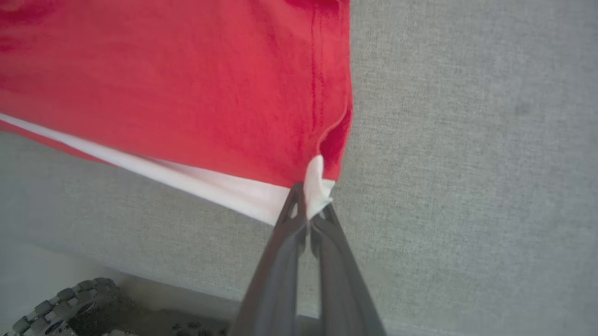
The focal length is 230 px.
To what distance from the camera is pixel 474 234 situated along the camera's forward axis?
0.425 feet

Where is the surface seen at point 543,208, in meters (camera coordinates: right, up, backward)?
(0.137, -0.023, -0.125)

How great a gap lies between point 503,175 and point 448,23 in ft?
0.318

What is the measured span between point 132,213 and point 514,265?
0.790 ft

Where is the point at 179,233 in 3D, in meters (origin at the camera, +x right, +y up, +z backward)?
(-0.080, -0.045, -0.155)

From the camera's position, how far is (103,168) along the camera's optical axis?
16.1cm

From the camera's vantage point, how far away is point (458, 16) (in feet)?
0.458

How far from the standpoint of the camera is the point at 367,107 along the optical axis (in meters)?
0.140

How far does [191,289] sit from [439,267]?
0.520 ft

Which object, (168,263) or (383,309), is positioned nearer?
(383,309)

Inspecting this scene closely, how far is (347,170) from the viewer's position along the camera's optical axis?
140mm

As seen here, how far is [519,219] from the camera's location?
126 millimetres

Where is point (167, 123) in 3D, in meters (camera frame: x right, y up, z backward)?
(-0.084, 0.028, -0.148)

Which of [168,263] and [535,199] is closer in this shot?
[535,199]

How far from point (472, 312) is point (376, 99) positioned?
13.6 centimetres

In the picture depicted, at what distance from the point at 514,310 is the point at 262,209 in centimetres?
15.6

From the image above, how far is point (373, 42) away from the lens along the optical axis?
14.3 cm

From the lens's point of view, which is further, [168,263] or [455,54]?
[168,263]

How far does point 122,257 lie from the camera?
0.533 ft

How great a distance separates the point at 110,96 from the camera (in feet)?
0.499

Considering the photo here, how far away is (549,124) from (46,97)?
0.329m
